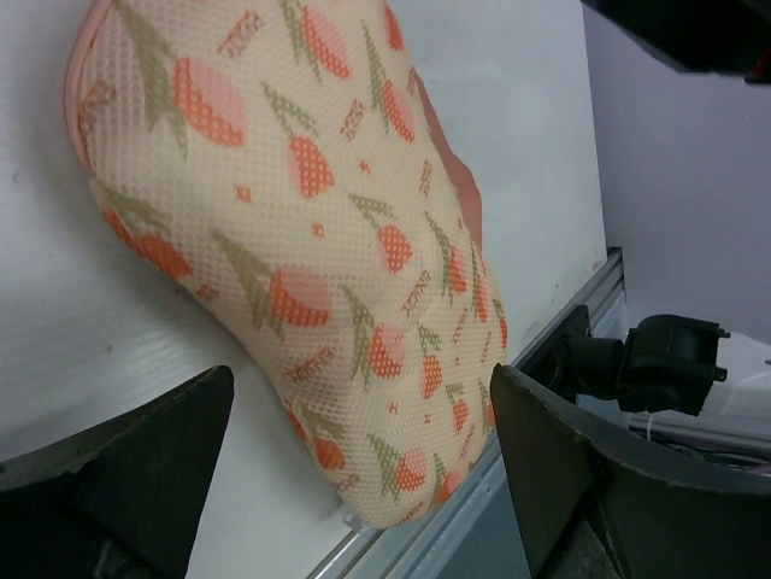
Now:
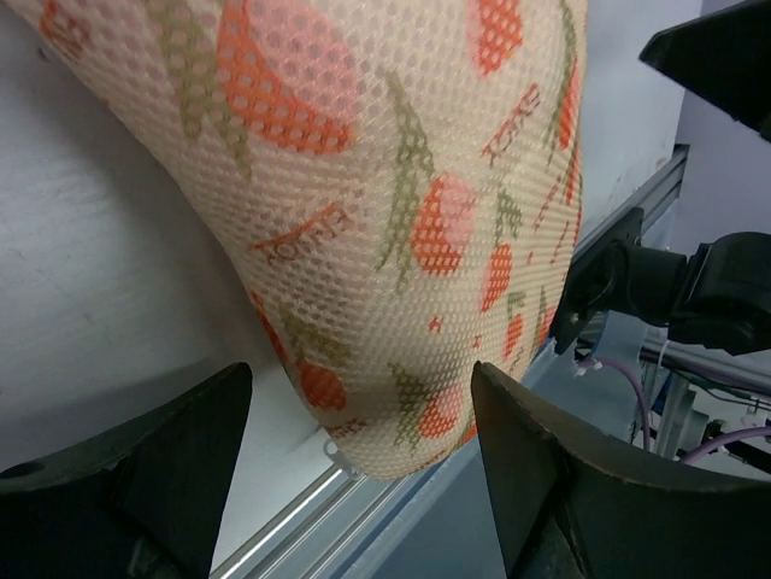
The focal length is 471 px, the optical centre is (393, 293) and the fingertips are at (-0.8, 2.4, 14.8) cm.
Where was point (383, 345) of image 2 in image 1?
[362, 423]
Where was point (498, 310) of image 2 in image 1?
[439, 397]
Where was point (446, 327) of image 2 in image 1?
[401, 409]
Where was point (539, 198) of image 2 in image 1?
[450, 324]
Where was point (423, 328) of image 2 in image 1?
[385, 411]
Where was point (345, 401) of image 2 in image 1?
[344, 462]
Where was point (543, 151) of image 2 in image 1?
[444, 299]
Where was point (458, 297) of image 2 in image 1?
[405, 390]
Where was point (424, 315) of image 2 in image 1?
[384, 402]
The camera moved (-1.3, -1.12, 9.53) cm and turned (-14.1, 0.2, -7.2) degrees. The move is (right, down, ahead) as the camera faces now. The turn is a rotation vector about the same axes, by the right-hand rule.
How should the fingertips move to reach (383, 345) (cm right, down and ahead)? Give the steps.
In image 1: (362, 423)
Lens distortion: small
Without the rotation = (362, 423) rotated by (14.1, -0.2, 7.2) degrees = (353, 299)
Shift in y = 299 − 345 = -46 px
Pixels from centre = 299 − 293 = 6 px
Depth = (focal length × move down − pixels from centre × move ahead) ÷ shift = (471 × (-1.12) − 6 × 9.53) ÷ (-46) = (-527.52 − 57.18) ÷ (-46) = -584.7 ÷ (-46) = 12.7 cm
Right of the camera = (x − centre x) × depth ÷ focal length = (383 − 393) × 12.7 ÷ 471 = -0.3 cm
Down from the camera = (y − centre y) × depth ÷ focal length = (345 − 293) × 12.7 ÷ 471 = 1.4 cm
From the fingertips = (right, down, depth) − fingertips = (-0.3, 1.4, 12.7) − (-0.8, 2.4, 14.8) = (0.5, -1.0, -2.1) cm
Is that point where the fingertips would close? no
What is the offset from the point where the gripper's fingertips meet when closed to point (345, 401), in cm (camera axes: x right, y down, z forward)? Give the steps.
In image 1: (344, 462)
Lens distortion: small
Without the rotation = (344, 462) rotated by (14.1, -0.2, 7.2) degrees = (332, 333)
Shift in y = 333 − 401 = -68 px
Pixels from centre = 333 − 293 = 40 px
Depth = (focal length × move down − pixels from centre × move ahead) ÷ shift = (471 × (-1.12) − 40 × 9.53) ÷ (-68) = (-527.52 − 381.2) ÷ (-68) = -908.72 ÷ (-68) = 13.4 cm
Right of the camera = (x − centre x) × depth ÷ focal length = (345 − 393) × 13.4 ÷ 471 = -1.4 cm
Down from the camera = (y − centre y) × depth ÷ focal length = (401 − 293) × 13.4 ÷ 471 = 3.1 cm
From the fingertips = (right, down, depth) − fingertips = (-1.4, 3.1, 13.4) − (-0.8, 2.4, 14.8) = (-0.6, 0.7, -1.4) cm
Is that point where the fingertips would close? yes
